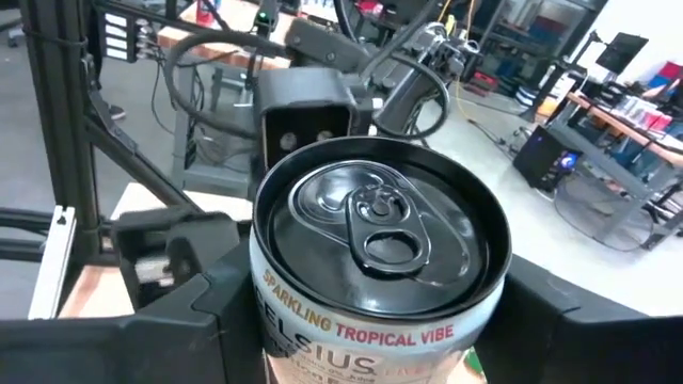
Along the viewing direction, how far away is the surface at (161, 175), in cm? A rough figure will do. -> It's roughly 43 centimeters from the lens.
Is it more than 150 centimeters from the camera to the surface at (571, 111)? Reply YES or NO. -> YES.
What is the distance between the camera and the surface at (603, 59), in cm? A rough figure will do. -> 328 centimeters or so.
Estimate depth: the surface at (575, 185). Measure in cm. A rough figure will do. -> It's roughly 324 centimeters from the lens.
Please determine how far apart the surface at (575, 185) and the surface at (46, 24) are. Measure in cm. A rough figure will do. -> roughly 385 centimeters
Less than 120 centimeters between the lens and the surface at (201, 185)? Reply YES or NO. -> NO.
